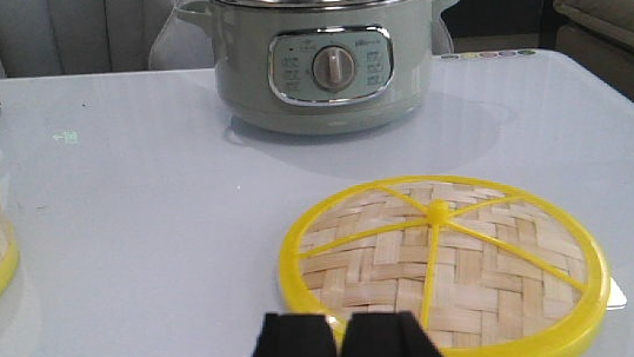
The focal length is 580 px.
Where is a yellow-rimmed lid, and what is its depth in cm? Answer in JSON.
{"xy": [445, 277], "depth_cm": 35.1}
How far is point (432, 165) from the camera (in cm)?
55.7
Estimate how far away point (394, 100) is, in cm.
59.8
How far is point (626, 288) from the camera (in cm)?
39.0
